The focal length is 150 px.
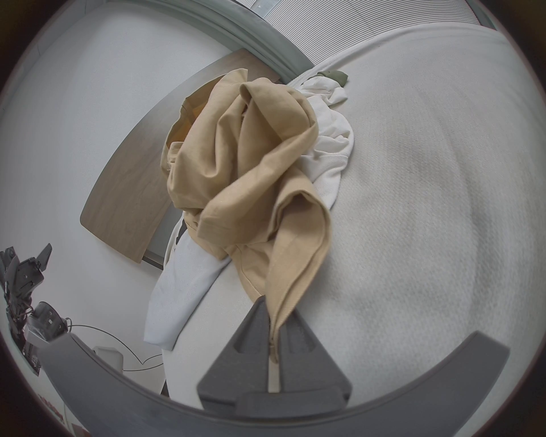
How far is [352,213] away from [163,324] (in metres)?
0.259

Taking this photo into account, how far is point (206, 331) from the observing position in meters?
0.114

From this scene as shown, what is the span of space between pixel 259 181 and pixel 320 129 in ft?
0.272

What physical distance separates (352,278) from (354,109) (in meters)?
0.174

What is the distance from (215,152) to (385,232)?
0.388 feet

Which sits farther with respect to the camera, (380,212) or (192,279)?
(192,279)

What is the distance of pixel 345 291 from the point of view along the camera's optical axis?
0.062m

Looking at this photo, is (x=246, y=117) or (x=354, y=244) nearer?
(x=354, y=244)

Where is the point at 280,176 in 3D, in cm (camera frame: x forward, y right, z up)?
(9.3, 0.5, 2.7)

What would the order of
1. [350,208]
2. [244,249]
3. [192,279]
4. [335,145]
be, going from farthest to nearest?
[192,279] → [244,249] → [335,145] → [350,208]

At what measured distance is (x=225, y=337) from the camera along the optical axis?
0.095 meters

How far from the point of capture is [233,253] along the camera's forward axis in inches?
5.65

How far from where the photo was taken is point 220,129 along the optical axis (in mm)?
97

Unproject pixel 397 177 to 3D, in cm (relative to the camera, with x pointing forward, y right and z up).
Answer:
(6.7, 7.2, 2.4)

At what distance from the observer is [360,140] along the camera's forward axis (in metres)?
0.102

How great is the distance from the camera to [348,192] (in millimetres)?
90

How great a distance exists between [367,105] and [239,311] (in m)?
0.230

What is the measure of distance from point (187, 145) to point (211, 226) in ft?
0.204

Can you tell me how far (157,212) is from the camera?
1.889 feet

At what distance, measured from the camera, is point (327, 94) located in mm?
164

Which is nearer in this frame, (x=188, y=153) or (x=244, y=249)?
(x=188, y=153)

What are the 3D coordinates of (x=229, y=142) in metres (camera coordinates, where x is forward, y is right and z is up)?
(0.102, -0.033, 0.058)

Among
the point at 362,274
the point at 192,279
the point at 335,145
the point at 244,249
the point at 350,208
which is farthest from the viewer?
the point at 192,279
